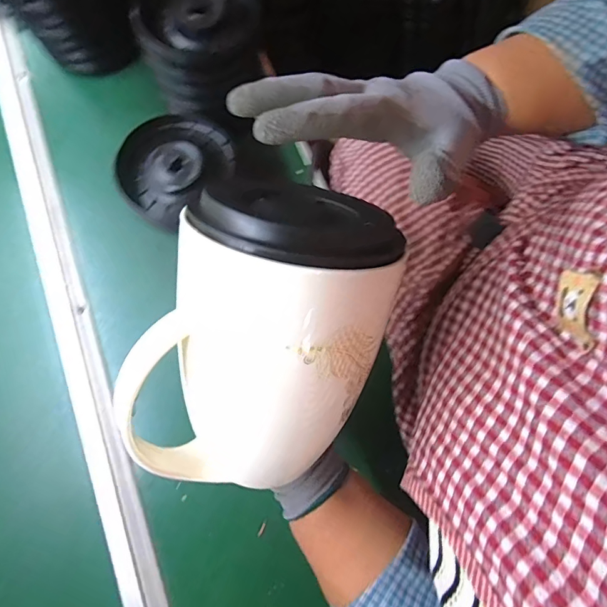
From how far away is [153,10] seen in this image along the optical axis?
1.488ft

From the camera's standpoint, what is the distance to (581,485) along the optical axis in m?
0.199

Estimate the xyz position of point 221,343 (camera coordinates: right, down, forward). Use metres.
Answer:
(-0.056, 0.025, 0.296)

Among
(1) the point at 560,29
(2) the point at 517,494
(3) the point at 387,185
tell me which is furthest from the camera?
(3) the point at 387,185

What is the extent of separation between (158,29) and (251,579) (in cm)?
61.2

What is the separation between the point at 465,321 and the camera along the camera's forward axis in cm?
32.6

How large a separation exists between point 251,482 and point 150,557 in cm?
23.6

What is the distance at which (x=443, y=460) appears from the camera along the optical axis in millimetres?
282

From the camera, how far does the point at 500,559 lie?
0.223 metres

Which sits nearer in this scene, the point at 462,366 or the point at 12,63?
the point at 462,366

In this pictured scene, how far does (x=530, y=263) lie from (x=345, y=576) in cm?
27.4

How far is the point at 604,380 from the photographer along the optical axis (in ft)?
0.725

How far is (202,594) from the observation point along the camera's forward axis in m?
0.478

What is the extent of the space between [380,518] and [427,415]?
109 mm

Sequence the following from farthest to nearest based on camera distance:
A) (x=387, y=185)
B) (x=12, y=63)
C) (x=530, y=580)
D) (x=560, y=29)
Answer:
(x=12, y=63) > (x=387, y=185) > (x=560, y=29) > (x=530, y=580)

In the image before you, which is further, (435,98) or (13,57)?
(13,57)

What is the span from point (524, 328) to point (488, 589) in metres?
0.134

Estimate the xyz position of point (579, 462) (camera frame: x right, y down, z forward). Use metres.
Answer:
(0.125, 0.070, 0.203)

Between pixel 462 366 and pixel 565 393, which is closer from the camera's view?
pixel 565 393

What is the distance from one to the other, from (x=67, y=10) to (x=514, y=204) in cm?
58.7

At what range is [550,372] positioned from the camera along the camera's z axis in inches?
9.20

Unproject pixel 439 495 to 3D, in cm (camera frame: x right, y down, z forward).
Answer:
(8.4, 11.5, 27.8)

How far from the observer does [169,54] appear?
0.436m
